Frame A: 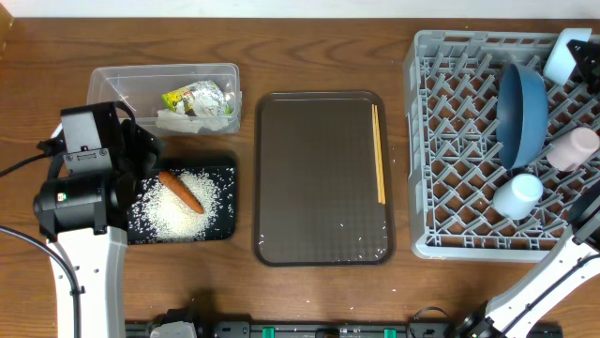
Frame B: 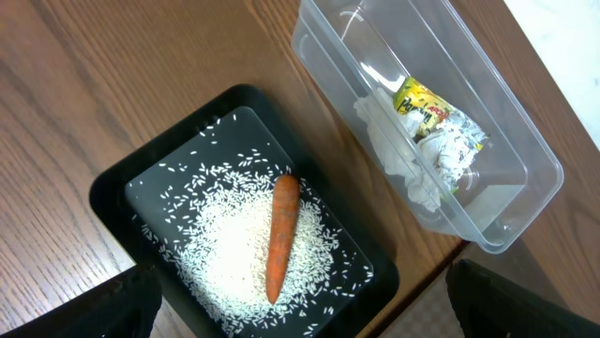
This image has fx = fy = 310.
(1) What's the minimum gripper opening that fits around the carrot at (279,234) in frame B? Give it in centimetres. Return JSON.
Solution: {"answer_cm": 2}
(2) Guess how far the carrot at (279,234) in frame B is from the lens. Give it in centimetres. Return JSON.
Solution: {"answer_cm": 31}
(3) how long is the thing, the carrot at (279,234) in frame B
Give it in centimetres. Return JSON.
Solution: {"answer_cm": 13}
